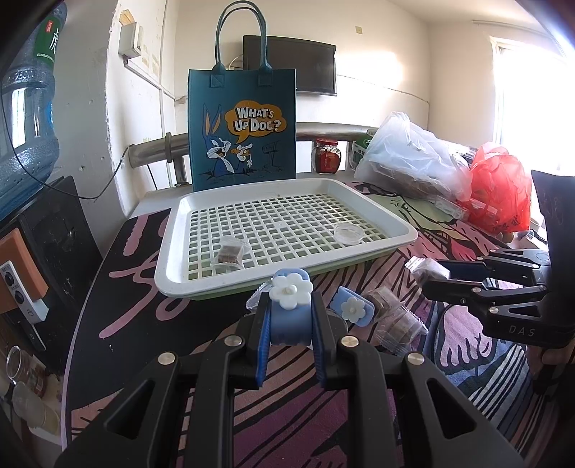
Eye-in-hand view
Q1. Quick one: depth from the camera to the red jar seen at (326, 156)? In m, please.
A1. 0.595 metres

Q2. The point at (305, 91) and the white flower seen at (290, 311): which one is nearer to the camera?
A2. The white flower seen at (290, 311)

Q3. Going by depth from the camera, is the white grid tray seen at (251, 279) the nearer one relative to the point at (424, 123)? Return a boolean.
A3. True

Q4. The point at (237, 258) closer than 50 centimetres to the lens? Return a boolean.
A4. True

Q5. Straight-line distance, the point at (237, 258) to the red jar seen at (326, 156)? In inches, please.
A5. 19.0 inches

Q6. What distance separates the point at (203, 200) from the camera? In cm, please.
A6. 37.2 centimetres

